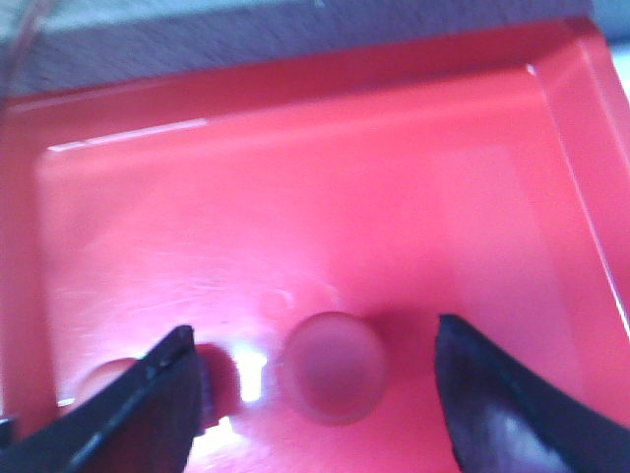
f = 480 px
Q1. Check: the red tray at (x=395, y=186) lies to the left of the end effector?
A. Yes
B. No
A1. B. No

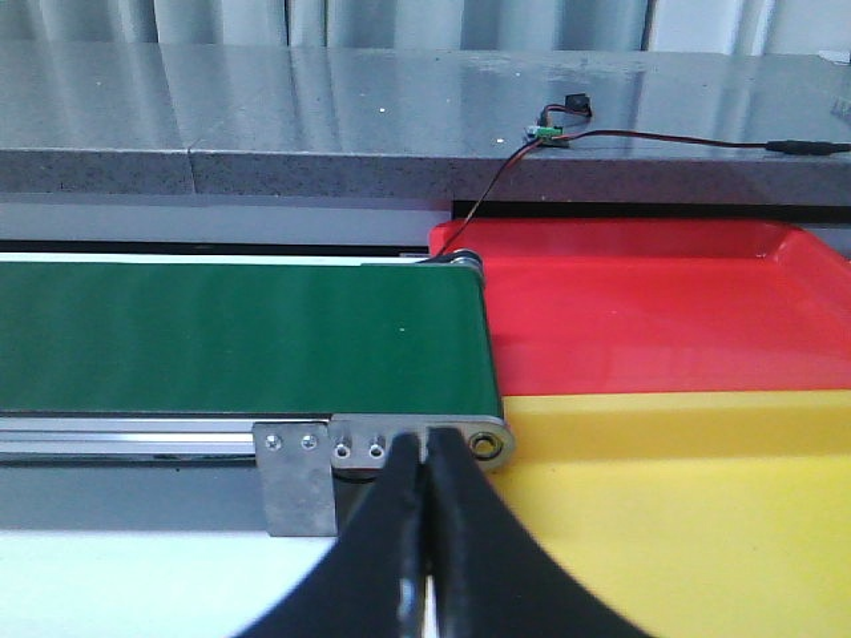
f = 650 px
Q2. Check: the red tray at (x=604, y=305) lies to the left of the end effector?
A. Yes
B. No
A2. B. No

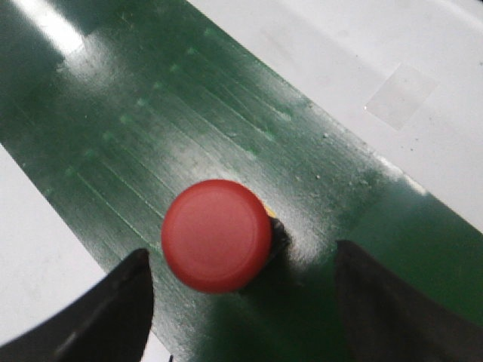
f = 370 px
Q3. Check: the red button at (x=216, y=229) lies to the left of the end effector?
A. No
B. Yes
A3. B. Yes

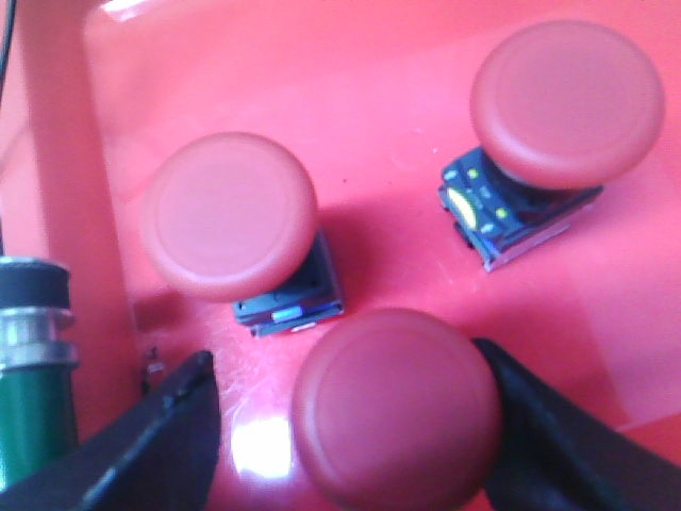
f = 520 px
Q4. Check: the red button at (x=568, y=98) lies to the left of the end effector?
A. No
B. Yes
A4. A. No

